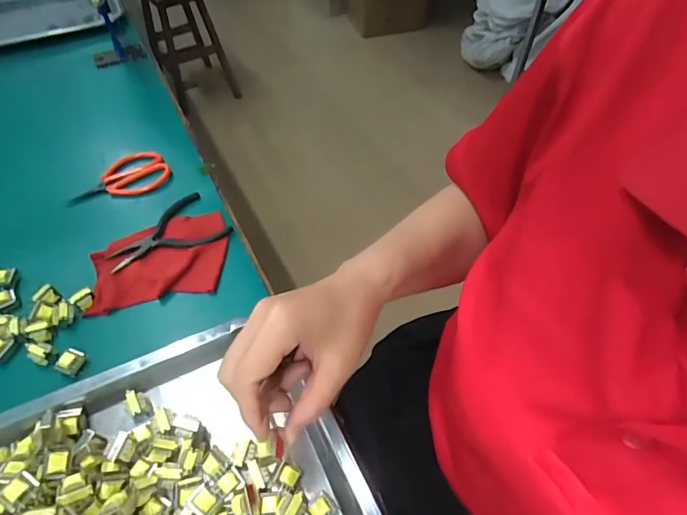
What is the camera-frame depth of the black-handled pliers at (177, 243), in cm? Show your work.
Edge pixels: (111, 271), (233, 229)
Real size parallel to the image plane ~ 14.1 cm
Size in the image = sqrt((233 - 111)**2 + (271 - 229)**2) = 129 px
Focal length ~ 430 px
Distance = focal length * real size / size in the image = 430 * 14.1 / 129 = 47.0 cm
